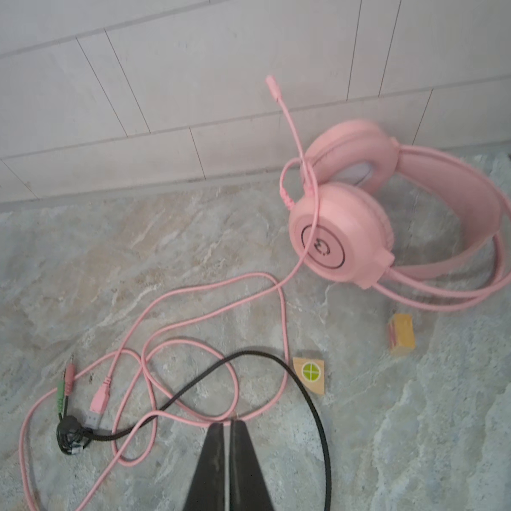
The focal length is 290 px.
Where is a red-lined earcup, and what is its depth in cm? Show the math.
Position in the image: (353, 142)
Endpoints: (310, 145), (397, 163)
Size in pixels = sqrt((397 - 310)**2 + (163 - 145)**2) = 89 px
Physical size ~ 9.7 cm
Depth = focal length * physical size / size in pixels = 290 * 9.7 / 89 = 31.6 cm
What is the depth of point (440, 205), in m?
0.353
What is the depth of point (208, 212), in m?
0.425
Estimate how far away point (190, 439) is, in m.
0.291
